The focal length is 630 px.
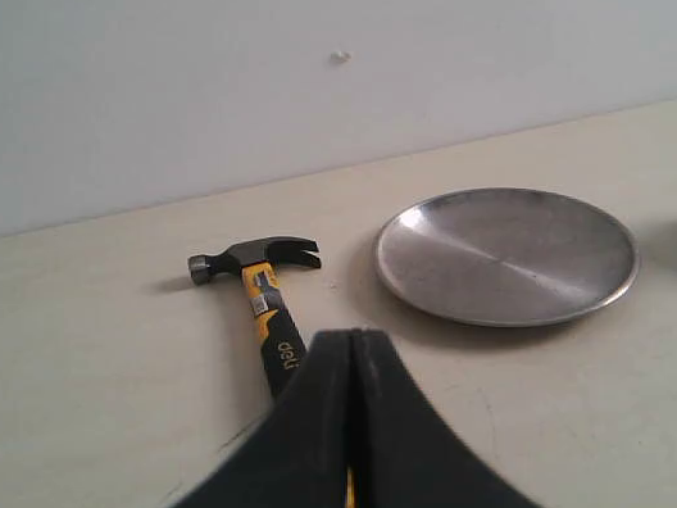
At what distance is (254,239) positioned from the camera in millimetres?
595

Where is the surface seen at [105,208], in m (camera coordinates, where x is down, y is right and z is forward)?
(-0.049, -0.247, 0.676)

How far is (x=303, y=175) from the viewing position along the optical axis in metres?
0.706

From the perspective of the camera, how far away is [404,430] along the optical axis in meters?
0.083

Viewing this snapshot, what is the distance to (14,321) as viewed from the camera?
52.7cm

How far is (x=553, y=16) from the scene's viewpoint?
672 mm

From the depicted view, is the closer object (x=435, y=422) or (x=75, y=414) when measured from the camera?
(x=435, y=422)

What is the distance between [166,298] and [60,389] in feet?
0.355

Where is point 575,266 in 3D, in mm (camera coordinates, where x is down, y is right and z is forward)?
(9, 181, 483)

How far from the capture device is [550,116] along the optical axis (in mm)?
738

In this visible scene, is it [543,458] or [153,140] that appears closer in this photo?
[543,458]

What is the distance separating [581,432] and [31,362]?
37.9 centimetres

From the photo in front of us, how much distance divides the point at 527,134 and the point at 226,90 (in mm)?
350

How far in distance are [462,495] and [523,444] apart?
1.024ft

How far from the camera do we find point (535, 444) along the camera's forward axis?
1.169 ft

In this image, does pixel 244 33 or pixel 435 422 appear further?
pixel 244 33

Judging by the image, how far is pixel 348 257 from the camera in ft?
1.790

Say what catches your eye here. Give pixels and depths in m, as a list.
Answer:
- hammer (263,300): 0.465 m
- plate (505,255): 0.510 m
